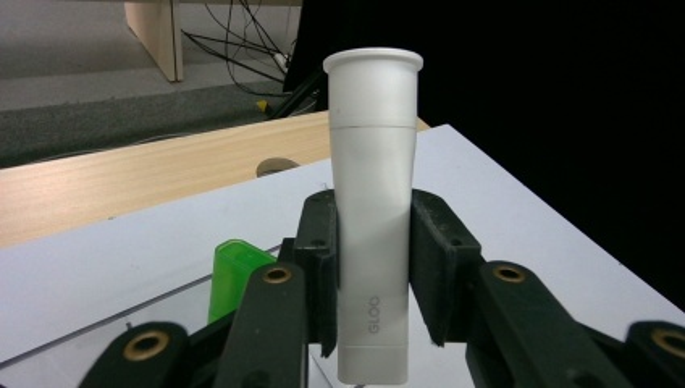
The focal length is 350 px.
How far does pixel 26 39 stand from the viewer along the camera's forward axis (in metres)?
1.494

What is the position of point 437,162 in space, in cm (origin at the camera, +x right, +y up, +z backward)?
(10.8, 3.7, -40.3)

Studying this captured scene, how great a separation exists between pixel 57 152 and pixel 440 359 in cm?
136.6

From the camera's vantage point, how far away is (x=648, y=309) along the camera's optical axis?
1.054 ft

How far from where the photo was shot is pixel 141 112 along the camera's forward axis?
4.474ft

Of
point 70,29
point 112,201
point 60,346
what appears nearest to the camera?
point 60,346

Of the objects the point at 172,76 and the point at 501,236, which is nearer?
the point at 501,236

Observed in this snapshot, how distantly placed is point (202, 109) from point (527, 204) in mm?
1391

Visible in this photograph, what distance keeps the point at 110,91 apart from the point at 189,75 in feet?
1.125

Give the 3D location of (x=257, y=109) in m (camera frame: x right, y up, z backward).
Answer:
(-0.380, 0.382, -1.569)

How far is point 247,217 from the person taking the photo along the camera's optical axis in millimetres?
282

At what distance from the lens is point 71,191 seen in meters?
0.280

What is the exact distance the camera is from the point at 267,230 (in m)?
0.277

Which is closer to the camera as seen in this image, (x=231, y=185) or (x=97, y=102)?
(x=231, y=185)

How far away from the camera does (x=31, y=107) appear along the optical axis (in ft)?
4.035

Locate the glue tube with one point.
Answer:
(372, 219)

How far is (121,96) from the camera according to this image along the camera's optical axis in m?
1.397

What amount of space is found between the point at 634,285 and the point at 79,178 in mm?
517
